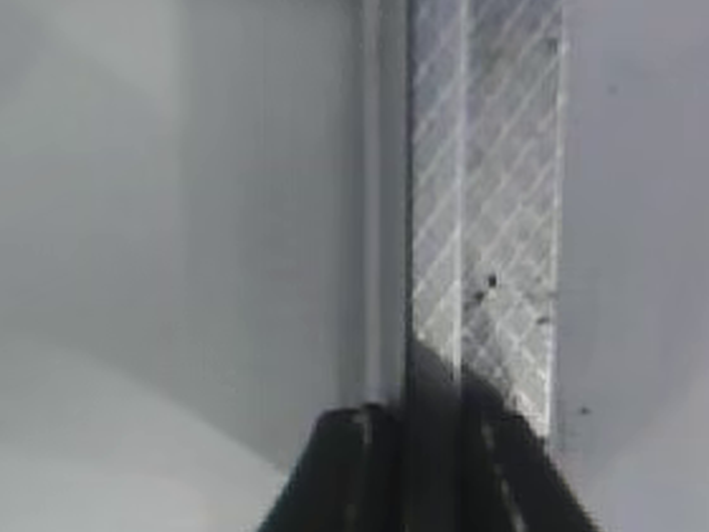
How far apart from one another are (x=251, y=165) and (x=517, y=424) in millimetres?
34

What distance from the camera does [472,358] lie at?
11.0 centimetres

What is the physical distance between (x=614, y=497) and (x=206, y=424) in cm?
4.3

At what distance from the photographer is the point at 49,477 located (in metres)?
0.124

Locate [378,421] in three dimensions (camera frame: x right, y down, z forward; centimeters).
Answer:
(0.2, 1.4, 11.5)

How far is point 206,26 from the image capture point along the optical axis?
0.111 m

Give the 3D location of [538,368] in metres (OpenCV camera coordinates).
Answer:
(0.017, 0.009, 0.114)

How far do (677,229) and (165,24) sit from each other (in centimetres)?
5.2

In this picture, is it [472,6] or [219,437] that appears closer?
[472,6]

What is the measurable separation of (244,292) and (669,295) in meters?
0.042

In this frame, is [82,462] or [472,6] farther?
[82,462]

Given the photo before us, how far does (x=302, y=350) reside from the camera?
0.406 ft

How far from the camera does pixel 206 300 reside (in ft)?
0.397

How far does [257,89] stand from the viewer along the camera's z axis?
4.45 inches

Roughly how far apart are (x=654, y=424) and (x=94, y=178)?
61mm

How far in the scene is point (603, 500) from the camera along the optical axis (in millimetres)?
130

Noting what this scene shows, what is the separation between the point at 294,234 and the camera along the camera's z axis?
118 mm

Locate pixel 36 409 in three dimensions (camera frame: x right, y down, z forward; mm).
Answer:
(-30, 13, 121)

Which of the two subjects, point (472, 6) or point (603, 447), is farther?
point (603, 447)

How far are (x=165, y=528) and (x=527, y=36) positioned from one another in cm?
6.2

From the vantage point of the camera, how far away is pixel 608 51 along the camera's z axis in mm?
110
